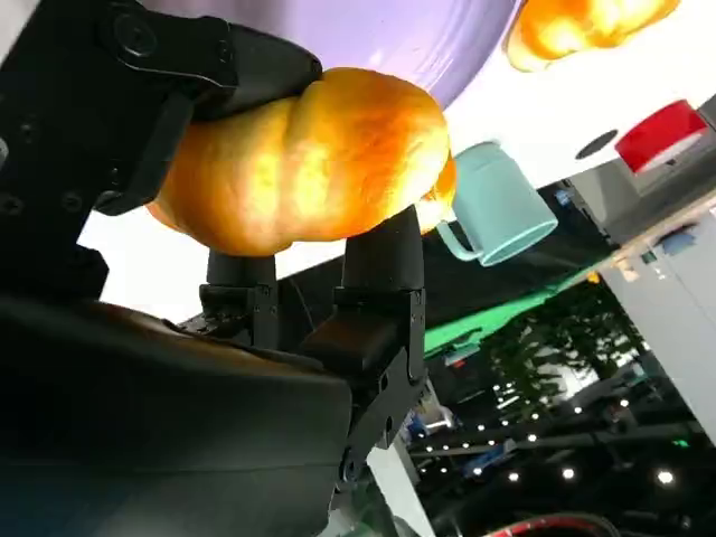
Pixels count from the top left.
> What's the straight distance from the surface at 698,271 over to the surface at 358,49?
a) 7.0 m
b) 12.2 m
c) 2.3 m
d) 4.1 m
c
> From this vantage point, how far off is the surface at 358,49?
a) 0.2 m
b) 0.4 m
a
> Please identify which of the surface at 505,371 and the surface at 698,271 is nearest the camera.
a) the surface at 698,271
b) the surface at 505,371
a
